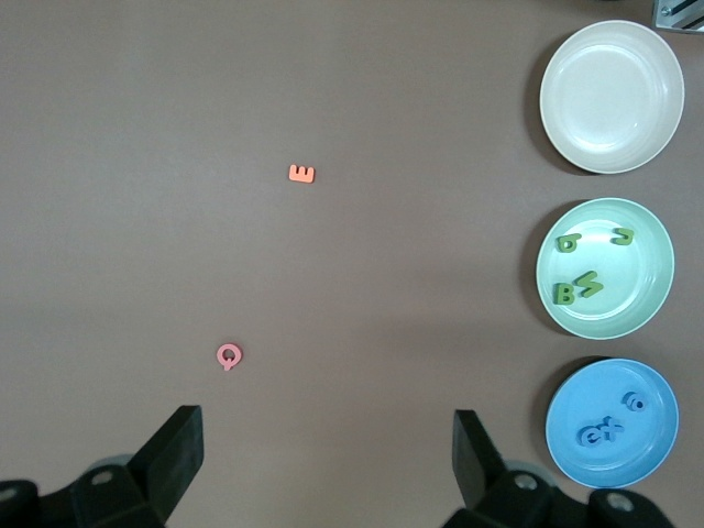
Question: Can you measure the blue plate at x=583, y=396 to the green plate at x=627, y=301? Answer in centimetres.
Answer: Estimated: 15.2 centimetres.

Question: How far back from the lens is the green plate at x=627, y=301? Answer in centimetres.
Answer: Close to 61.2 centimetres.

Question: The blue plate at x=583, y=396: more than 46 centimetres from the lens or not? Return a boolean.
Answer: true

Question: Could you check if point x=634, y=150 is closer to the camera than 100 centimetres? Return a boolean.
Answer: true

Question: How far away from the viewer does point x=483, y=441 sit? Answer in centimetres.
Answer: Roughly 12.5 centimetres from the viewpoint.

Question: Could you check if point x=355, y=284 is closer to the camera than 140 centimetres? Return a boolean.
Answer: true

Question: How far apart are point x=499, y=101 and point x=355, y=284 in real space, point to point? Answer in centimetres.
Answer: About 31.8 centimetres, straight-line.

